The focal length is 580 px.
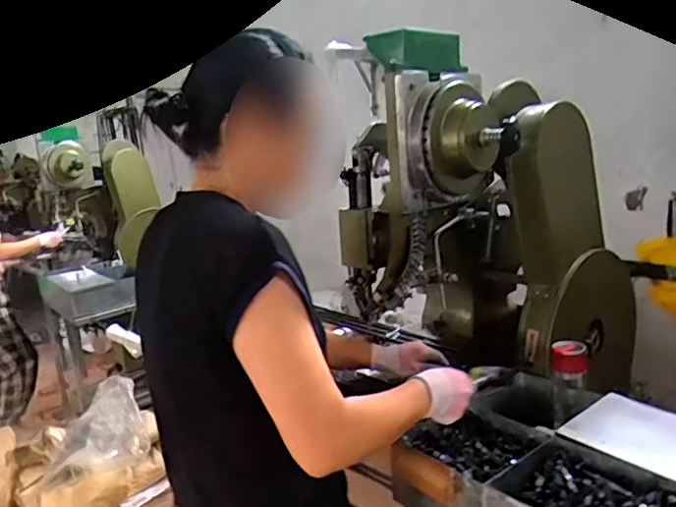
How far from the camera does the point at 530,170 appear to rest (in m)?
1.122

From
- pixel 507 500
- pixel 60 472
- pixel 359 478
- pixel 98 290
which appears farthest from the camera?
pixel 98 290

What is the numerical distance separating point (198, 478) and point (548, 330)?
2.666ft

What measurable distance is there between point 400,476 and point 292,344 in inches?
17.10

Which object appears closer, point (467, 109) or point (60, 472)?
point (467, 109)

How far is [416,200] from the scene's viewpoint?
103.7cm

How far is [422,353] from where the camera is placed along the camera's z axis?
1089 millimetres

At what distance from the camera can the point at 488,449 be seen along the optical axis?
1009 mm

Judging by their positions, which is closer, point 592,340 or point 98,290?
point 592,340

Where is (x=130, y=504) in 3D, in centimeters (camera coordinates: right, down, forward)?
(-86.3, 104.3, 239.3)

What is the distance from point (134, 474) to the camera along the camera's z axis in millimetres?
2426

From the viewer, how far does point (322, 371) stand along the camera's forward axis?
27.67 inches

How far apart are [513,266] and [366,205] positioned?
1.308 ft

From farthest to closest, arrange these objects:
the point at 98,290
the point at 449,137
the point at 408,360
the point at 98,290 > the point at 408,360 > the point at 449,137

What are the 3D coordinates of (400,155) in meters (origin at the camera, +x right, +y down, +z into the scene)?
(0.110, -0.172, 1.013)

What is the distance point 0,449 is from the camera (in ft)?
7.535

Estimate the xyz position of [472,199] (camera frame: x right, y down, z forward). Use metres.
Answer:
(0.283, -0.113, 1.214)

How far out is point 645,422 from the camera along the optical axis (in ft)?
3.323

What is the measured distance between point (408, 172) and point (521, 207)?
0.321 m

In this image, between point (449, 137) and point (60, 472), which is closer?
point (449, 137)

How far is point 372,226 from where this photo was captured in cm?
111.3

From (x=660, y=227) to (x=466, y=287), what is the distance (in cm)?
118.1

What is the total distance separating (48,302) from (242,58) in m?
2.197
